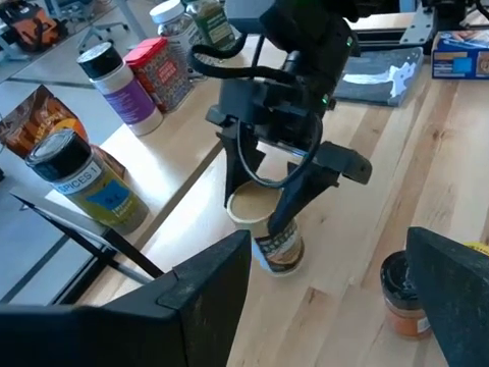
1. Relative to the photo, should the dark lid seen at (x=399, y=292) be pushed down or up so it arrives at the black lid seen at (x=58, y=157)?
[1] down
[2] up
[2] up
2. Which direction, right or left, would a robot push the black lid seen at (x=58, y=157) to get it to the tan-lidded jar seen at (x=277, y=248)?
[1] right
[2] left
[1] right
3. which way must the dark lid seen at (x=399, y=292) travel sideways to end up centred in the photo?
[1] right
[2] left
[2] left
